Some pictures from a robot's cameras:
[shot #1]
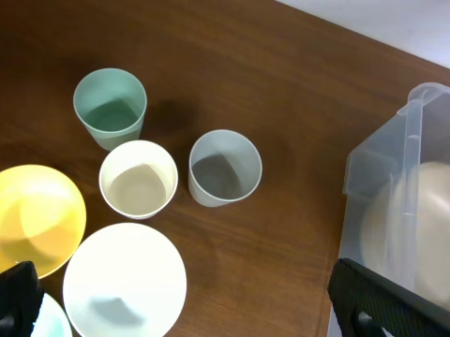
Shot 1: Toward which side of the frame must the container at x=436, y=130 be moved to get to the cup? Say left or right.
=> left
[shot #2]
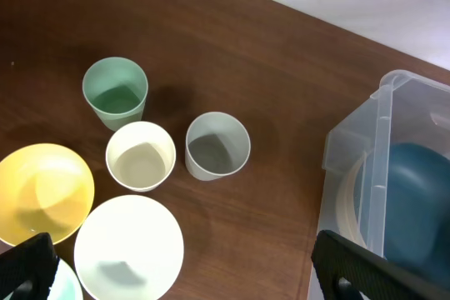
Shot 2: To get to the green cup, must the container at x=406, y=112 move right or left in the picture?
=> left
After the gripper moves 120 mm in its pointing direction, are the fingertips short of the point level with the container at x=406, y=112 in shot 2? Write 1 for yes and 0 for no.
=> 1
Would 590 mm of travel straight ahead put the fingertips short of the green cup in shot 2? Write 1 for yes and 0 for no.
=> 0
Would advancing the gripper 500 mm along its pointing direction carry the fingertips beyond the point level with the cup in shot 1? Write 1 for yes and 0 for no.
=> 1
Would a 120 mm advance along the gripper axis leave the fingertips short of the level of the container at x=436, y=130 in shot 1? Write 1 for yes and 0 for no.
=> 1
